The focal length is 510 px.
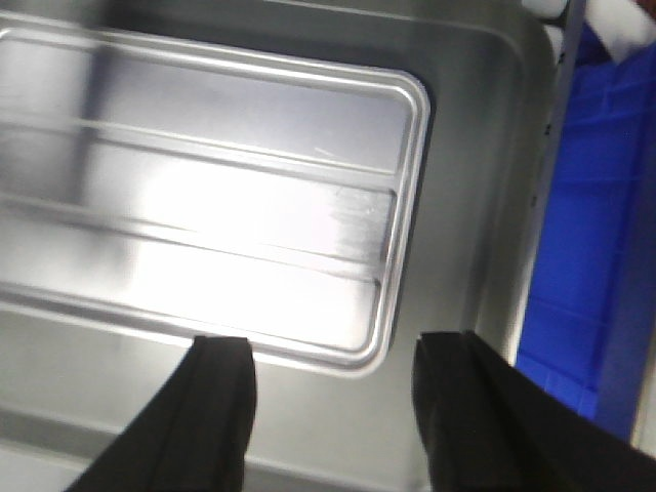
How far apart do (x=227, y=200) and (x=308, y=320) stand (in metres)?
0.072

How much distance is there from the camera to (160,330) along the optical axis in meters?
0.255

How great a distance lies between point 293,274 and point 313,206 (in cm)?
3.5

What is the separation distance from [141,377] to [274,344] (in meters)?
0.068

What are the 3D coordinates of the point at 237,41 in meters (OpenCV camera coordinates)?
(-0.045, -0.094, 0.256)

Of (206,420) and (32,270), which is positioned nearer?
(206,420)

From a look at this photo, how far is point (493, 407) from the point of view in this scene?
3.36 inches

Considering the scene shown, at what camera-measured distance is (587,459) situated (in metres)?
0.066

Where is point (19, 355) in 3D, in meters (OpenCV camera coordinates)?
(-0.156, 0.064, 0.260)

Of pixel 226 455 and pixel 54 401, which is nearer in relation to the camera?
pixel 226 455

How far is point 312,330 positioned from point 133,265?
9.6cm

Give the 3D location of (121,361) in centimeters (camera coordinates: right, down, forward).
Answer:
(-10.3, 6.6, 25.5)

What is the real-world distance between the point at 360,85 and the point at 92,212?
0.492 ft

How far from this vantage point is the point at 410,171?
0.249 meters

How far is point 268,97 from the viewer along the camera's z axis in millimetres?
256

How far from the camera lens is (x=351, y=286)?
250mm

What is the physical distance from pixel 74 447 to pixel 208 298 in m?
0.097

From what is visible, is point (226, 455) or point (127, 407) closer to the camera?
point (226, 455)

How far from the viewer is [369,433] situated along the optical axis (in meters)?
0.247

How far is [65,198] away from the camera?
26.1cm

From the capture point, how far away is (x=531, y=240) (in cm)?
23.6
